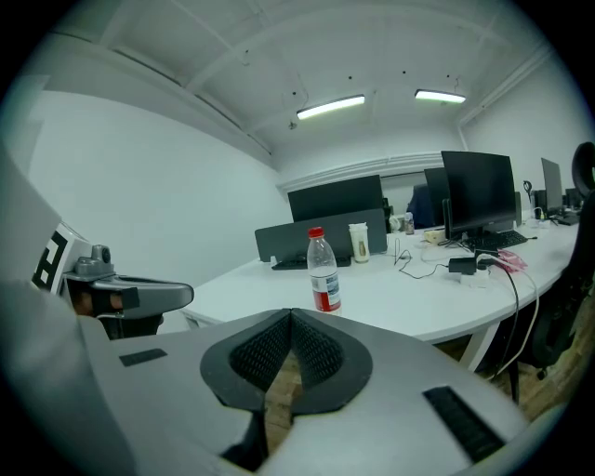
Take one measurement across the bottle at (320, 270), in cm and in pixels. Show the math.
True span: about 6.3 cm
Edge pixels: (308, 272), (336, 268)
Span in the image = sqrt((336 - 308)^2 + (272 - 268)^2) = 28 px
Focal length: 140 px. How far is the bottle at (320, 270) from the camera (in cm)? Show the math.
Distance = focal length * true span / span in the image = 140 * 6.3 / 28 = 31.5 cm
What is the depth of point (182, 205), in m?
1.219
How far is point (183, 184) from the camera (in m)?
1.232
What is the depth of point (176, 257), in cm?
110.9
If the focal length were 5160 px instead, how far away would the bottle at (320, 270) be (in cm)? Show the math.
Distance = focal length * true span / span in the image = 5160 * 6.3 / 28 = 1161.0 cm
